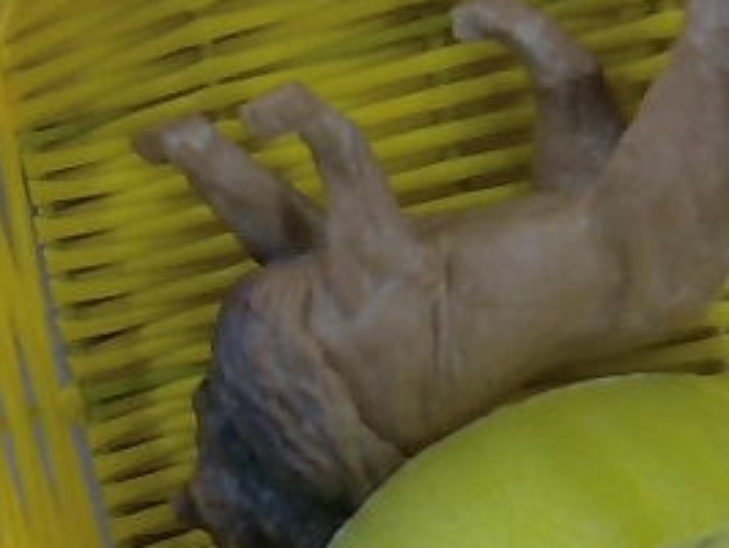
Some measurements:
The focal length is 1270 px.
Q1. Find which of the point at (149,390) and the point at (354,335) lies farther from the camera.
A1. point at (149,390)

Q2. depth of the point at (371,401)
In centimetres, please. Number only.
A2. 17.1

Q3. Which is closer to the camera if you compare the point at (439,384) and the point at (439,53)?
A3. point at (439,384)

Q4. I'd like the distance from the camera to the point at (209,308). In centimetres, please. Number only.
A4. 21.0

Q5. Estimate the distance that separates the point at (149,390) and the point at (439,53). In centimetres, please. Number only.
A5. 7.3

